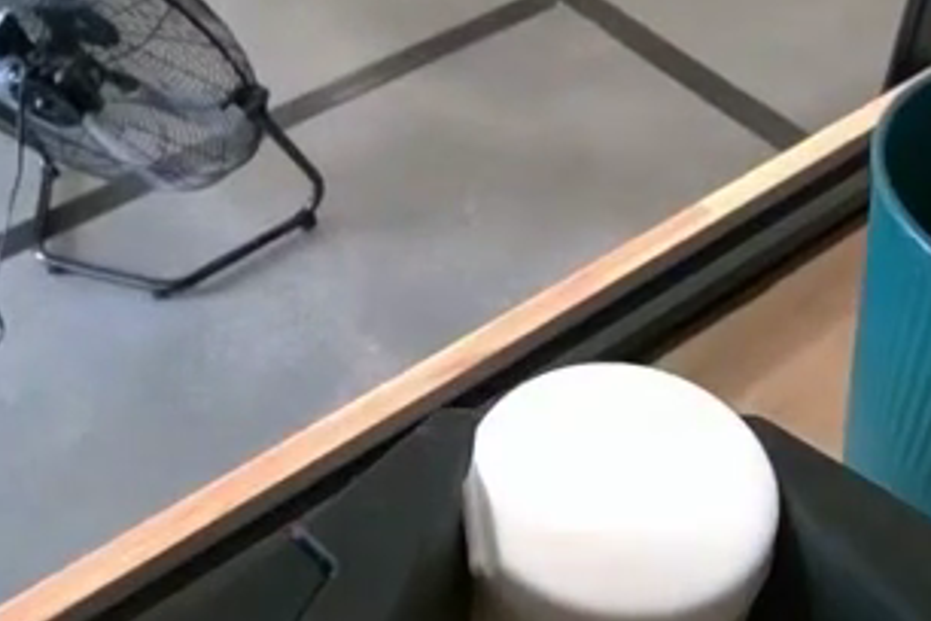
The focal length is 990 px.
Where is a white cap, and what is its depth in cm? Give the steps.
Pixel: (619, 515)
Opposite edges: (468, 521), (760, 580)
Apparent size = sqrt((760 - 468)^2 + (580 - 521)^2) = 298 px
True size ≈ 2.4 cm
Depth = focal length * true size / apparent size = 990 * 2.4 / 298 = 8.0 cm
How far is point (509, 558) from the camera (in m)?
0.079
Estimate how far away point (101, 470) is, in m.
1.323
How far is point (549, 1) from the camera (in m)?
2.078
